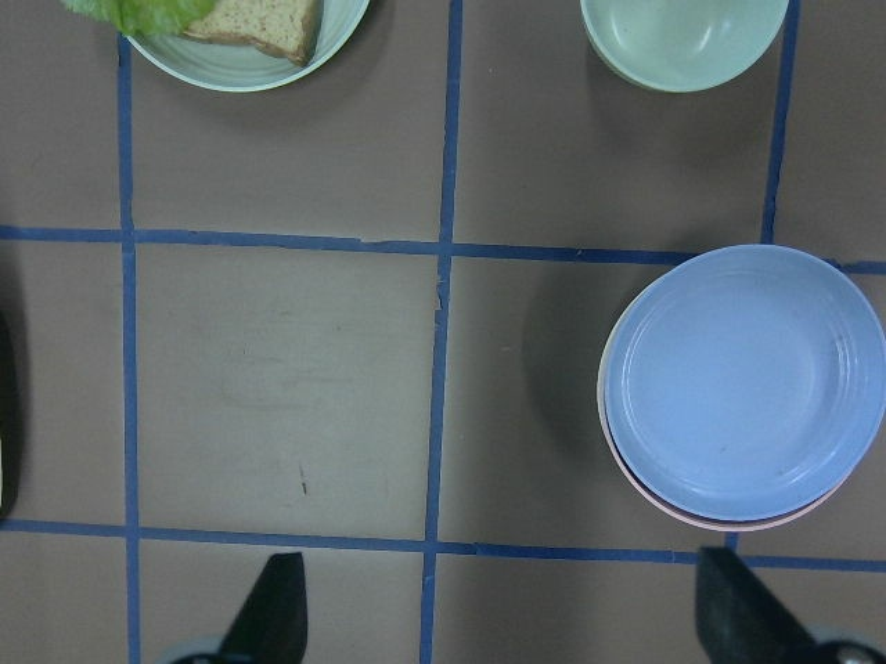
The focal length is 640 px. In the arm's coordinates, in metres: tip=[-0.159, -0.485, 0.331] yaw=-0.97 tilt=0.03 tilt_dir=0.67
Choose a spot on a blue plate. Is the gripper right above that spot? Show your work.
Blue plate: at (745, 370)
Where the gripper would land: (466, 369)
Error right in the picture ≈ 0.214 m
Error up in the picture ≈ -0.003 m
Picture right, in the arm's axes = (cos(yaw), sin(yaw)) = (cos(-0.97), sin(-0.97)) = (0.565, -0.825)
Picture up, in the arm's axes = (-sin(yaw), cos(yaw)) = (0.825, 0.565)
Move = error right · picture right + error up · picture up = 0.214 · (0.565, -0.825) + (-0.003) · (0.825, 0.565) = (0.118, -0.178) m
Goal = tip + move = (-0.159, -0.485) + (0.118, -0.178) = (-0.041, -0.663) m
Distance to move = √(0.118² + (-0.178)²) = 0.214 m
Lined up (within 0.02 m)? 0.214 ≥ 0.02, so no
